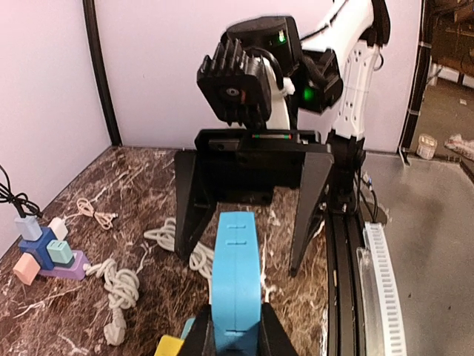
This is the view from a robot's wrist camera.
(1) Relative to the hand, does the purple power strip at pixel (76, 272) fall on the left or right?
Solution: left
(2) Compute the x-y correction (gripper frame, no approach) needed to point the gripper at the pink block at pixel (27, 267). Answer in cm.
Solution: left: 36.0 centimeters and down: 18.5 centimeters
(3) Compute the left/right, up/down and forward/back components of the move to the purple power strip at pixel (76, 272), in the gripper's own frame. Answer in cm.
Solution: left: 28.5 centimeters, down: 22.3 centimeters and forward: 21.7 centimeters
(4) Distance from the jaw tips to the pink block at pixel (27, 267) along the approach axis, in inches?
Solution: about 6.7 inches
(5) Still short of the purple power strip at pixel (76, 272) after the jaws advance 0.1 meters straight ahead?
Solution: yep
